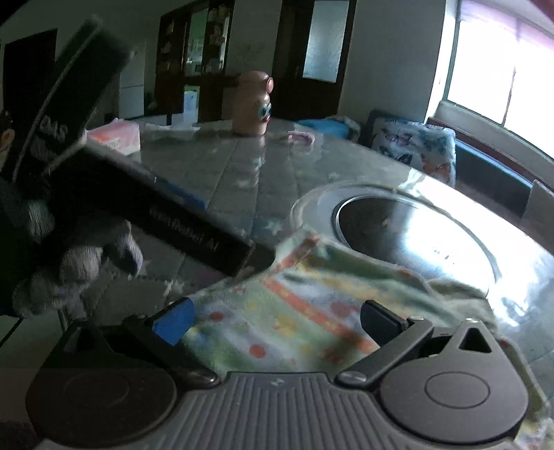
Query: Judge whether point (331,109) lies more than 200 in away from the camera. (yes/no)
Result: No
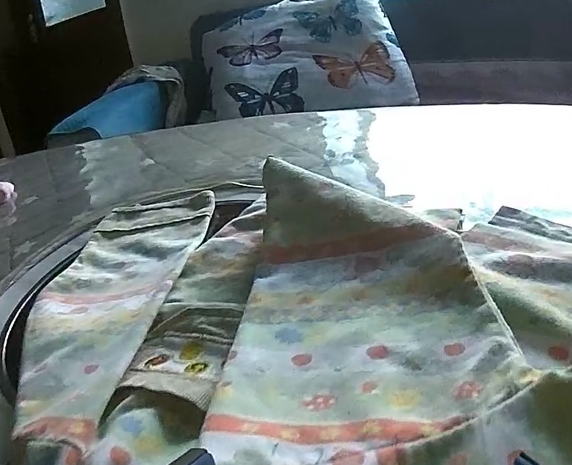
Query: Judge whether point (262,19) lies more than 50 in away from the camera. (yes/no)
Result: Yes
